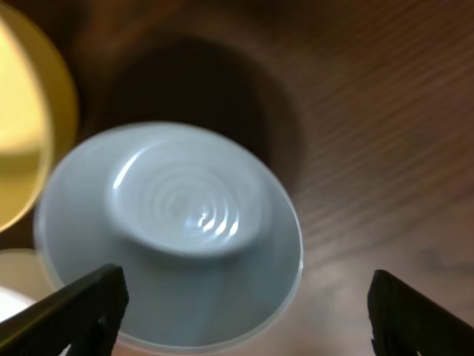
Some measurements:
Question: To get my fingers lined up with the yellow bowl @ (3, 99), which way and how far do I move sideways, in m?
Answer: Should be 0.127 metres to the left.

Question: How far must the end effector move forward until its tips are level with the yellow bowl @ (3, 99), in m?
Answer: That'd be 0.097 metres.

Question: Measure how far the yellow bowl @ (3, 99) sits above or below the gripper's centerline in the wrist view. In m, please.
Answer: Around 0.039 metres up, I think.

